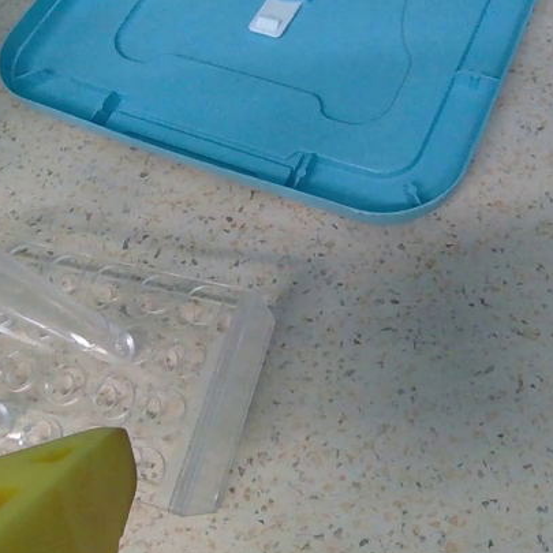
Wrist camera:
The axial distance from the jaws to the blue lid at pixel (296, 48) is 21.9 centimeters.
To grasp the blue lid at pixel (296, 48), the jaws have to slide left.
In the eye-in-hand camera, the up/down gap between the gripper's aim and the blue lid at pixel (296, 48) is 4.7 centimeters up.
